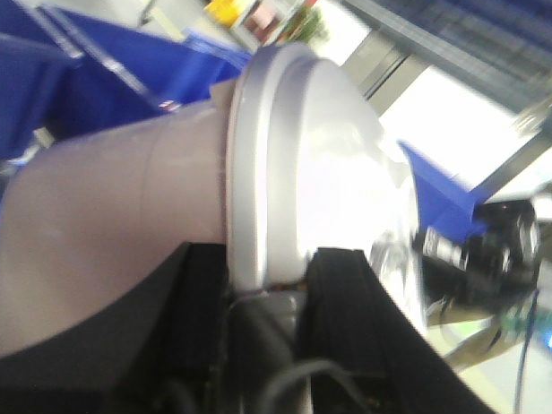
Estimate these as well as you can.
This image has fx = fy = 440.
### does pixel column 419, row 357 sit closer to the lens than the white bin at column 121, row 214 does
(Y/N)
Y

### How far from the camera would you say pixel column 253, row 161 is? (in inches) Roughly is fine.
5 in

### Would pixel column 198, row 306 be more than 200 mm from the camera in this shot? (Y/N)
N

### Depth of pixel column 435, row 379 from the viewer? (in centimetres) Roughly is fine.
7 cm

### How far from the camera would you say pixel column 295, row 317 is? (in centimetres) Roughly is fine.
11 cm

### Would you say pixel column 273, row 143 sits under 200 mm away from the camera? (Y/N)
Y

